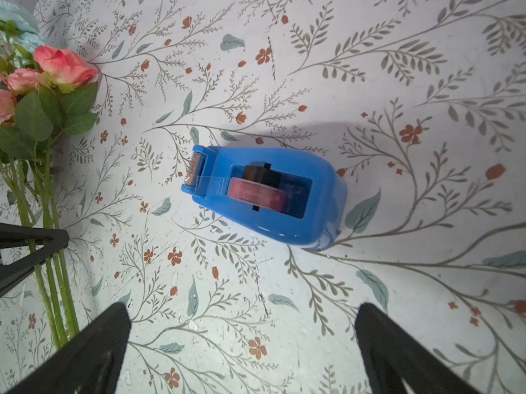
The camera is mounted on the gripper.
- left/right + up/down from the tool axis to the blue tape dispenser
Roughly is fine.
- Aligning the claw with the blue tape dispenser in the gripper's own frame takes 20 millimeters right and 20 millimeters up.
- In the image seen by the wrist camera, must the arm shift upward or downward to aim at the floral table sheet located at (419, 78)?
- To point right at the floral table sheet, the image-frame shift for the gripper is up.
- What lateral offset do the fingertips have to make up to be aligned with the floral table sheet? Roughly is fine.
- I need to move sideways to line up with the floral table sheet, and the move is 122 millimeters right.
